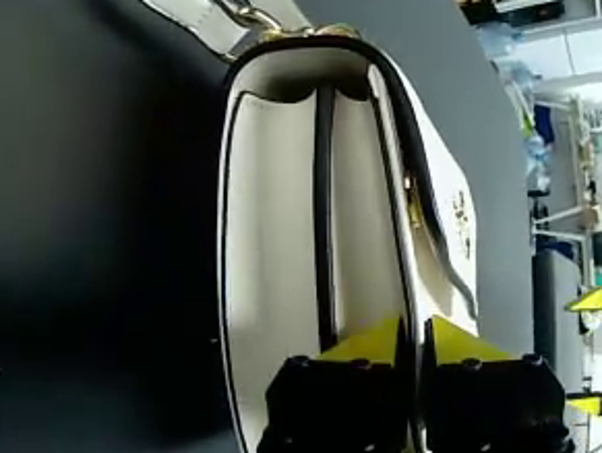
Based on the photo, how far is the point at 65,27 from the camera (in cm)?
12.2

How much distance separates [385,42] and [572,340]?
1454mm

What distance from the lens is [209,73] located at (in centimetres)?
17.5

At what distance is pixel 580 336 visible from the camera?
5.420 ft

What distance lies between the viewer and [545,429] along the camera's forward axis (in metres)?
0.067

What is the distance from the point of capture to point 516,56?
402.6cm

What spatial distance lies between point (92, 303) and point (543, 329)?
3.770 ft

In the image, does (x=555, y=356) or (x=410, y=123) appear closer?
(x=410, y=123)

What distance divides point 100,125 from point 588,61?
5.315 meters

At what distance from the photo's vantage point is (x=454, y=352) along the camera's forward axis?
3.76 inches

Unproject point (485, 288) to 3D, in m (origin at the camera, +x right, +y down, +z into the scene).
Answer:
(0.206, 0.075, 0.466)

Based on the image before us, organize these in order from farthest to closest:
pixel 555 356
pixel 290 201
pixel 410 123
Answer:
pixel 555 356
pixel 290 201
pixel 410 123

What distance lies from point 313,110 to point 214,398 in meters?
0.117

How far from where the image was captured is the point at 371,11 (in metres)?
0.291

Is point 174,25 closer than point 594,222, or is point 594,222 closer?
point 174,25

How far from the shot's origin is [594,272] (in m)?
4.128

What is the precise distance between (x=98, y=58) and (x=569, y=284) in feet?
5.366

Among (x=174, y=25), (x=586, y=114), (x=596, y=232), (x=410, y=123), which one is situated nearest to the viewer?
(x=410, y=123)

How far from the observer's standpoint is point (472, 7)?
3.472 m

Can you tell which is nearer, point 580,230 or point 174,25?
point 174,25

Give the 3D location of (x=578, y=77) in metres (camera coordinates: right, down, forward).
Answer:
(3.246, -1.746, 4.221)

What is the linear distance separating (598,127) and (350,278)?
5882 mm

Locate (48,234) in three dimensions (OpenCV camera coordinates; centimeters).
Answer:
(-8.0, 0.5, 12.0)
